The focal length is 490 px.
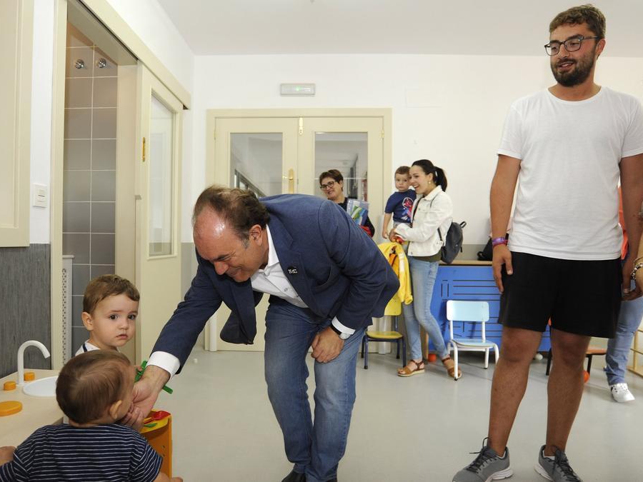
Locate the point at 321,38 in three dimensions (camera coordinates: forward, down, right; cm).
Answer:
(380, -158, 0)

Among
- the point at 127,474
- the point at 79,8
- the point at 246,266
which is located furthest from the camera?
the point at 79,8

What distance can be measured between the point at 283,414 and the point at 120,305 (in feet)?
2.19

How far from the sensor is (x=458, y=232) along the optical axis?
3605 millimetres

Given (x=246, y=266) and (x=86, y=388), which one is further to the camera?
(x=246, y=266)

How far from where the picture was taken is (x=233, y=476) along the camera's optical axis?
1785mm

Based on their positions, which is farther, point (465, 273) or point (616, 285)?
point (465, 273)

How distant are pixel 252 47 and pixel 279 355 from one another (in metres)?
3.08

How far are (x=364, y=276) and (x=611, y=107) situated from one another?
0.98 metres

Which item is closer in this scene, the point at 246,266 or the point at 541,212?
the point at 246,266

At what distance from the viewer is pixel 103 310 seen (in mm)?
1647

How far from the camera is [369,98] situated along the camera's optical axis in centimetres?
409

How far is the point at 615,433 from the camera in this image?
2.32 meters

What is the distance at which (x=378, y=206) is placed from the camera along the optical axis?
410 cm

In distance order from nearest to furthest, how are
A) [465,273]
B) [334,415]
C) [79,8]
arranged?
[334,415] → [79,8] → [465,273]

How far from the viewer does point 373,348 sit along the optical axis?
13.4 feet

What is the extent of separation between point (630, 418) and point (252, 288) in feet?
7.22

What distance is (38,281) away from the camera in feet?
6.04

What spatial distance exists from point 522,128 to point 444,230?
5.64 ft

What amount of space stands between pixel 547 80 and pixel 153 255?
3.45 m

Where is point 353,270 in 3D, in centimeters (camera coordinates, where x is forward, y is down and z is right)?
(143, 9, 9)

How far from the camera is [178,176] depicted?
372cm

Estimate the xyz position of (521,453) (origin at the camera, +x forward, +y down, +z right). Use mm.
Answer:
(2040, 882, 828)
